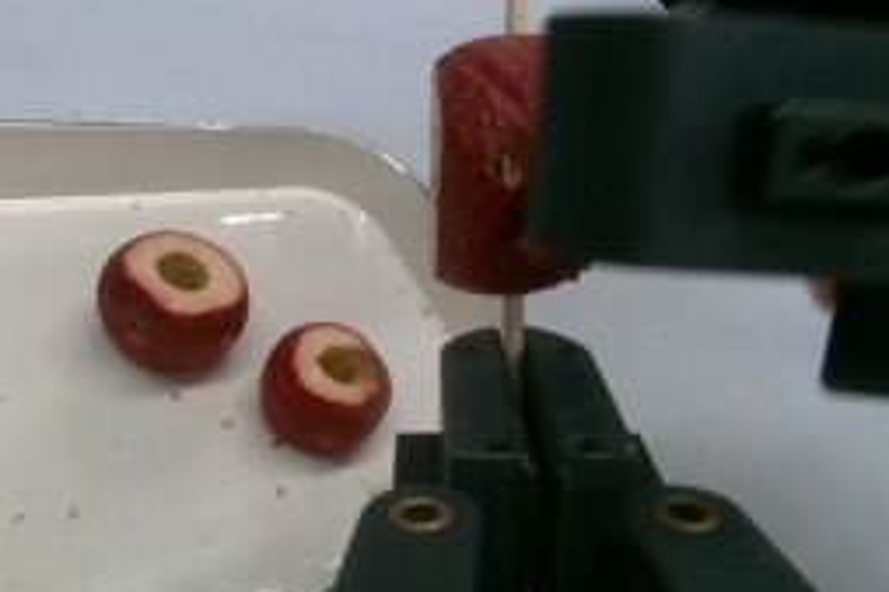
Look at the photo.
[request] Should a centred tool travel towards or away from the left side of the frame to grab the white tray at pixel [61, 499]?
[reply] towards
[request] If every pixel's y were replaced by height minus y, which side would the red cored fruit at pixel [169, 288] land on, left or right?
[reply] left
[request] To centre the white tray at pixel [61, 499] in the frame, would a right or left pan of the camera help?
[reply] left
